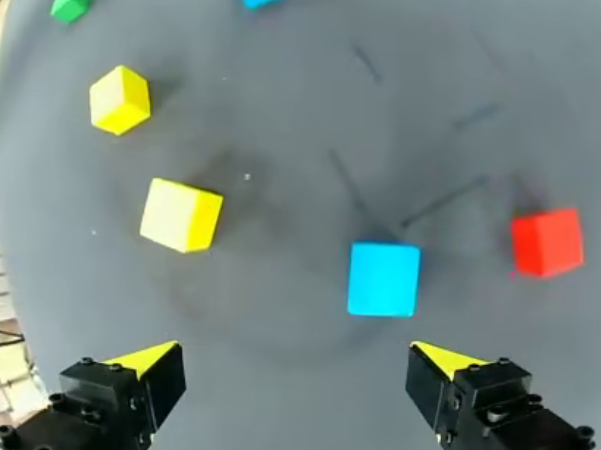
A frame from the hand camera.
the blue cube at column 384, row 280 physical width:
3 cm
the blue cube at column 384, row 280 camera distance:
13 cm
